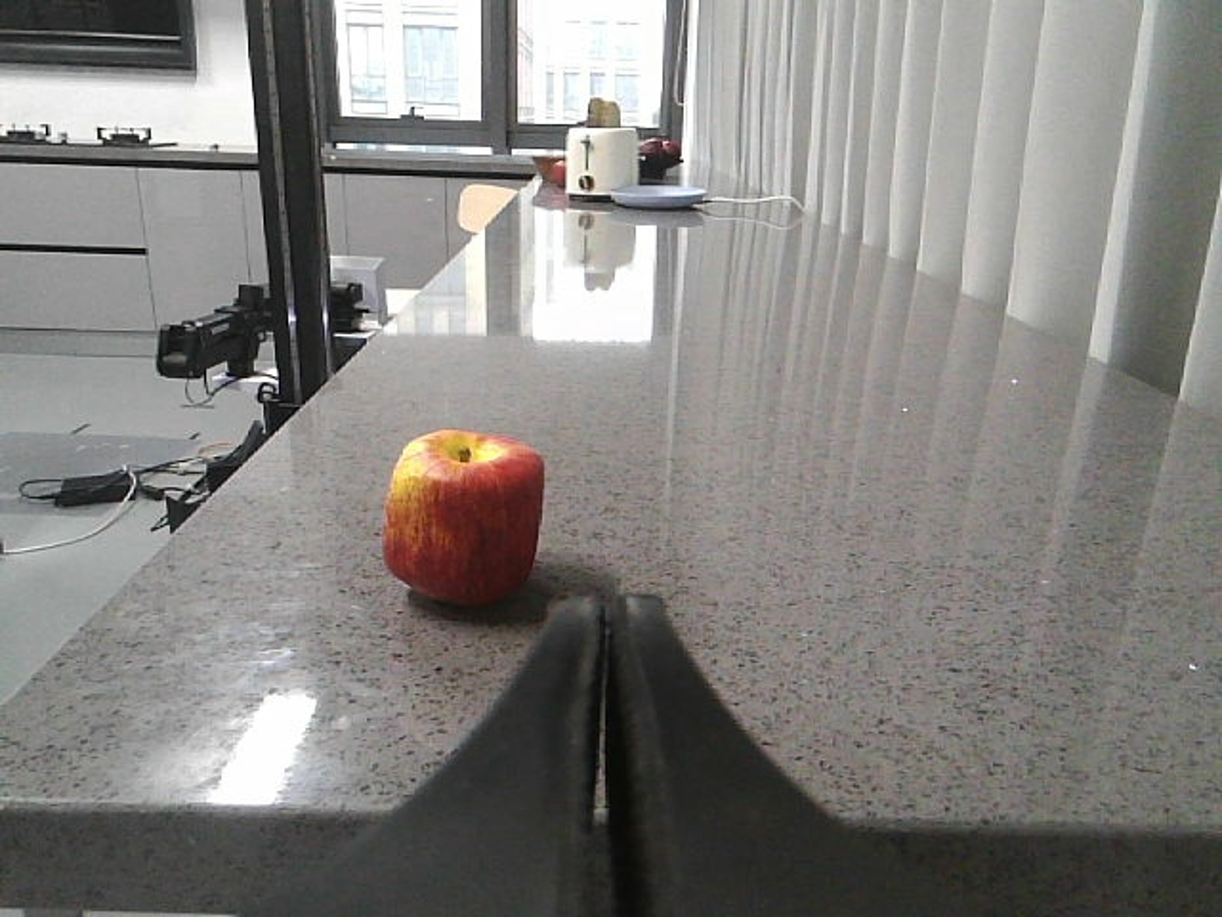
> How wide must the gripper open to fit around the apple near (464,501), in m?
0.061 m.
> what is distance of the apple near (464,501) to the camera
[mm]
368 mm.
